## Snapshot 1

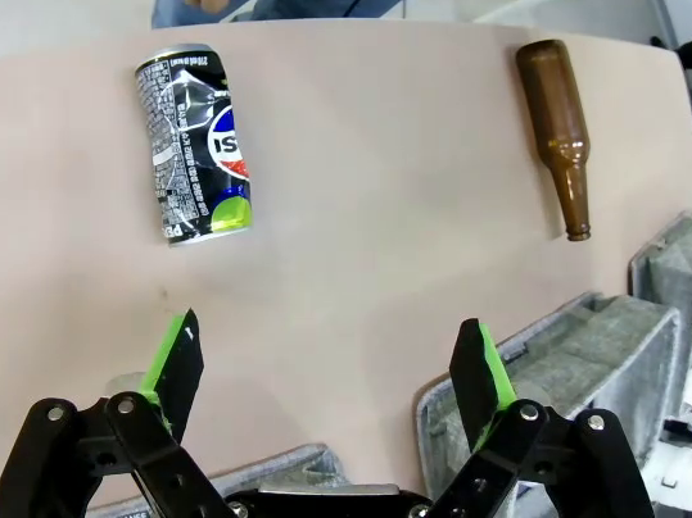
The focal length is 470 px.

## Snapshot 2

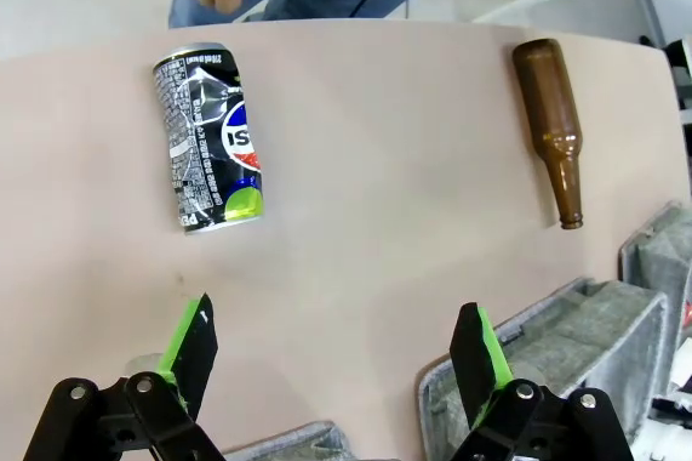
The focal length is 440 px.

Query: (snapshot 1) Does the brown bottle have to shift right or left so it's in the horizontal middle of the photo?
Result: Left.
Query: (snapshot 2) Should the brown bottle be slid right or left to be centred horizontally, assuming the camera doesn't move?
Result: Left.
